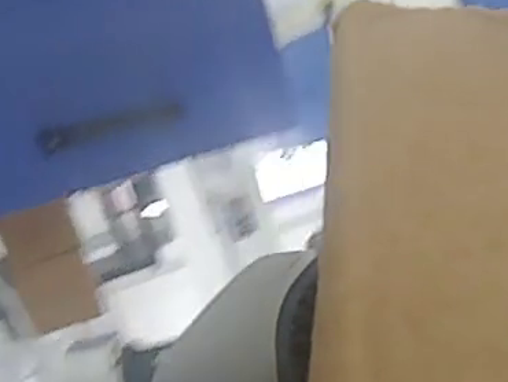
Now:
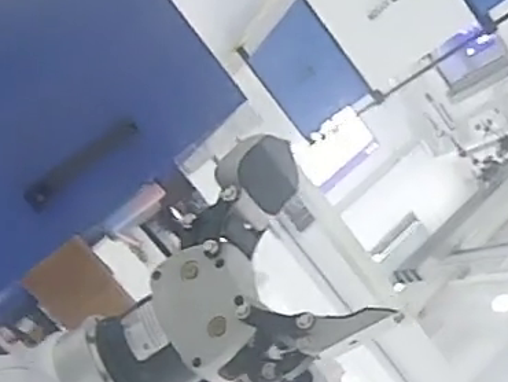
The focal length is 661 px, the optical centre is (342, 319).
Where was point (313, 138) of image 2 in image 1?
[287, 153]
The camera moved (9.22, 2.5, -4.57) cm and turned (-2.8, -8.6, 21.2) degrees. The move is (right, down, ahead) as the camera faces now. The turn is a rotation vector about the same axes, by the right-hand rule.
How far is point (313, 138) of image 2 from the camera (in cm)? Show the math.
Same point in image 1: (287, 153)
Lens distortion: small
With the camera's turn undone = (287, 153) rotated by (2.8, 8.6, -21.2) degrees = (322, 134)
Disparity in x = 322 - 313 = 9 px, too small to triangulate
Depth ≈ 604.2 cm
